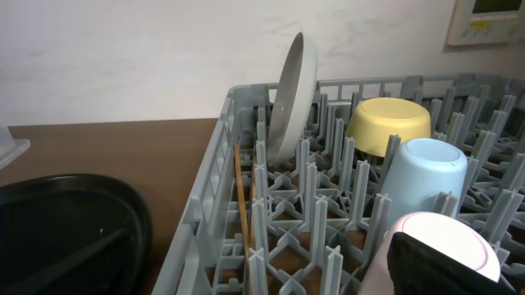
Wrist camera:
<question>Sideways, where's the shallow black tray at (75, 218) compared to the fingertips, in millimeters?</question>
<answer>252 mm left, approximately.</answer>
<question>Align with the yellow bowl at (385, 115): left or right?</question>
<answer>Easy: right.</answer>
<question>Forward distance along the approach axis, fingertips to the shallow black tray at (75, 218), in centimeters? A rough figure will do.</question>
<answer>Roughly 21 cm ahead of the tips.</answer>
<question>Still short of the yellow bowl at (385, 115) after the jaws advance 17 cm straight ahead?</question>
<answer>Yes.</answer>
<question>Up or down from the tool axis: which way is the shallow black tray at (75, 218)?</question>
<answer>Shift down.</answer>
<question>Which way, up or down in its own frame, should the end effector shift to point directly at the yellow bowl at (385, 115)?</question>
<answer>Move the gripper down.</answer>
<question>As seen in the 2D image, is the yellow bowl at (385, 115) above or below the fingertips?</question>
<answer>The yellow bowl at (385, 115) appears above the fingertips in the 2D image.</answer>
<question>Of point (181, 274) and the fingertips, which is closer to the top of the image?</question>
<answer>The fingertips are closer to the top edge than point (181, 274).</answer>
